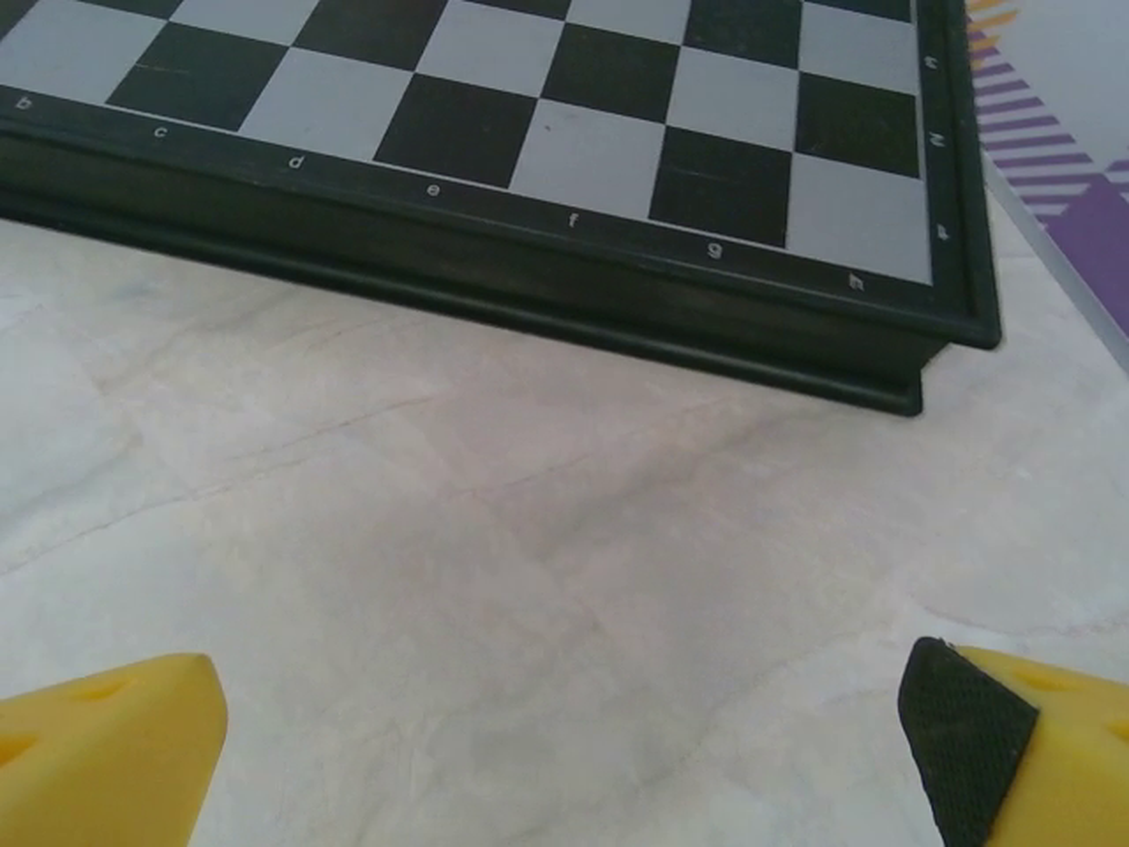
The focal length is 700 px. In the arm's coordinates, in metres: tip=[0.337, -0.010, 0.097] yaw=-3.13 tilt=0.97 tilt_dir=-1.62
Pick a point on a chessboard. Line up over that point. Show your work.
Chessboard: pixel (531, 124)
Going straight down, the gripper lands at: (536, 740)
Error right in the image: about -0.004 m
Error up in the image: about 0.164 m
Image right, in the arm's axes = (cos(yaw), sin(yaw)) = (cos(-3.13), sin(-3.13)) = (-1.000, -0.012)
Image up, in the arm's axes = (-sin(yaw), cos(yaw)) = (0.012, -1.000)
Move = error right * image right + error up * image up = -0.004 * (-1.000, -0.012) + 0.164 * (0.012, -1.000) = (0.006, -0.164) m
Goal = tip + move = (0.337, -0.010) + (0.006, -0.164) = (0.343, -0.174) m
Distance to move = sqrt(0.006^2 + (-0.164)^2) = 0.164 m
Lined up already (within 0.02 m)? 0.164 >= 0.02, so no
